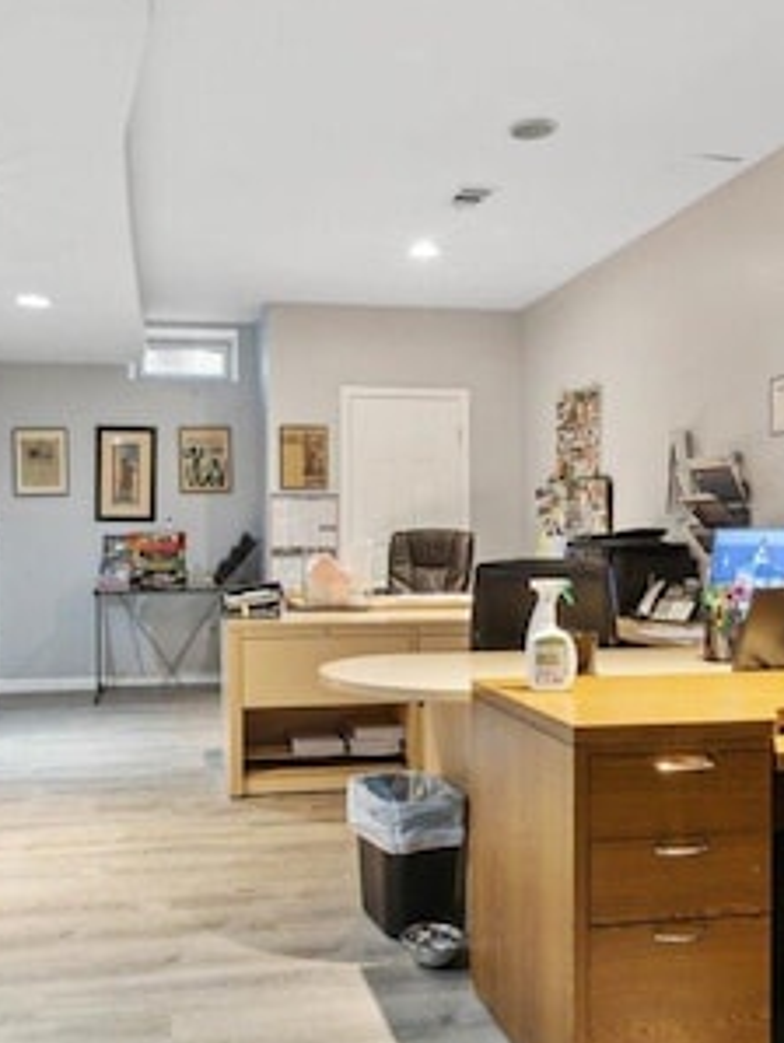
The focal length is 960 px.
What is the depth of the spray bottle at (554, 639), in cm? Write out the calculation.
Edges: (551, 577), (551, 689)
Actual size: about 24.8 cm
Size in pixels = 689 - 577 = 112 px
Depth = focal length * actual size / size in pixels = 960 * 24.8 / 112 = 212.6 cm
